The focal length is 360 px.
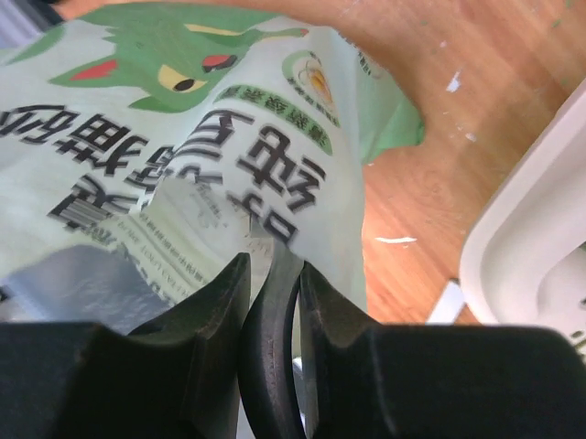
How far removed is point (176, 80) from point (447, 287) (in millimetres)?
276

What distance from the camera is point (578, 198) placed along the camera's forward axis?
0.535ft

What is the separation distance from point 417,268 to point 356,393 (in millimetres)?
304

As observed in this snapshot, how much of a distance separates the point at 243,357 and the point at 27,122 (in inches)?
5.55

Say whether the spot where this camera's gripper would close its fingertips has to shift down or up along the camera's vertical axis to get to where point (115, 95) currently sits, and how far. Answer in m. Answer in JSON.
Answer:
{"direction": "up", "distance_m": 0.078}

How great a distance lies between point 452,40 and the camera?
246 mm

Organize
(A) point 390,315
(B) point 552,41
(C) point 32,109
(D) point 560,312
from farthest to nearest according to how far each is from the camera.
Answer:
1. (A) point 390,315
2. (B) point 552,41
3. (D) point 560,312
4. (C) point 32,109

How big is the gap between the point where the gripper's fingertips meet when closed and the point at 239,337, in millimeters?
43

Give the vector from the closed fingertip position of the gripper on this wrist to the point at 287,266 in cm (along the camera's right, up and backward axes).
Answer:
(0.6, 0.2, 2.6)

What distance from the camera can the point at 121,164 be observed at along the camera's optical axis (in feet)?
0.491

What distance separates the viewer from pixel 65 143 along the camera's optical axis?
0.151 m

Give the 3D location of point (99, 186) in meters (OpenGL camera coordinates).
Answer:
(-0.078, 0.013, -0.144)

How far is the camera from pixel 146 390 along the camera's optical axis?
0.049 m

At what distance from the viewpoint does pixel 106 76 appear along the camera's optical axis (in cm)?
17.6

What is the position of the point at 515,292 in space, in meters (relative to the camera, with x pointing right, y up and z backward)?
(0.128, -0.043, -0.199)

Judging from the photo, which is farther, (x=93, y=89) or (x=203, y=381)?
(x=93, y=89)

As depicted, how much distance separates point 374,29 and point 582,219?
0.186 metres

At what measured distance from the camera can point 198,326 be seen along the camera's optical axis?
2.98 inches

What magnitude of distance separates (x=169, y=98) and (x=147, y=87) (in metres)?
0.013

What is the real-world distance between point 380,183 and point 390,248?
0.209 feet

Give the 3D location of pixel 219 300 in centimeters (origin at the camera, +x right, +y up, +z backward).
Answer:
(-1.9, -2.2, -9.4)

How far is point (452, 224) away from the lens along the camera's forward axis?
29.8 cm

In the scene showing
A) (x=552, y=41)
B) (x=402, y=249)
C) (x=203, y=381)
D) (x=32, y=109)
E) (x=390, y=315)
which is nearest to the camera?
(x=203, y=381)

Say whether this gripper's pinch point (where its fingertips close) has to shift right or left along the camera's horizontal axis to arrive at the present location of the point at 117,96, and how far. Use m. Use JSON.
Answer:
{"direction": "left", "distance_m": 0.076}

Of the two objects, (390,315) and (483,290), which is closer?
(483,290)

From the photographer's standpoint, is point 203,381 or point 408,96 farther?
point 408,96

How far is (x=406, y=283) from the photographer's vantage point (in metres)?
0.338
